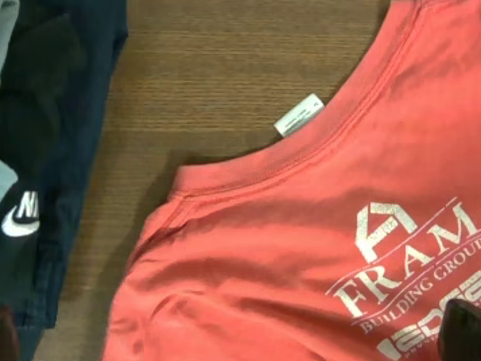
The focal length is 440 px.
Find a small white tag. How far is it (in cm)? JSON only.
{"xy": [301, 115], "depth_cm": 28.4}
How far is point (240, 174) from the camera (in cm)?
28.0
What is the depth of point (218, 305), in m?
0.273
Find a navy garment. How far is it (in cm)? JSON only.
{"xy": [93, 6], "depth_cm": 24.1}
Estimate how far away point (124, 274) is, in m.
0.280
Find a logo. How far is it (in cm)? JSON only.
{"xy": [16, 229], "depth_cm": 23.6}
